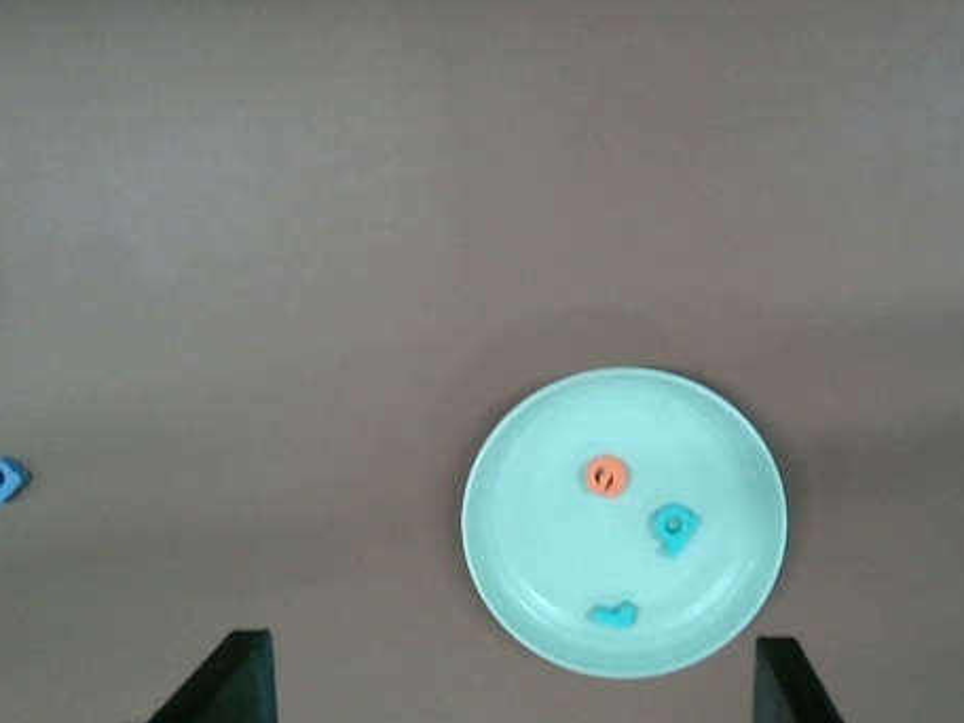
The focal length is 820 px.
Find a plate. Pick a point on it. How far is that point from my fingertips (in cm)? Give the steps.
Where the fingertips would meet: at (522, 654), depth ≈ 16.4 cm
Plate: at (624, 502), depth ≈ 51.9 cm
Ahead = object depth - fingertip depth = 51.9 - 16.4 = 35.5 cm
Right of the fingertips ≈ 4.1 cm
Down from the fingertips ≈ 3.2 cm
Straight-line distance = √(ahead² + right² + down²) = √(35.5² + 4.1² + 3.2²) = 35.9 cm
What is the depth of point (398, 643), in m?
0.541
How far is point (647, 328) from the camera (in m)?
0.504
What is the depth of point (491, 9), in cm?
47.8
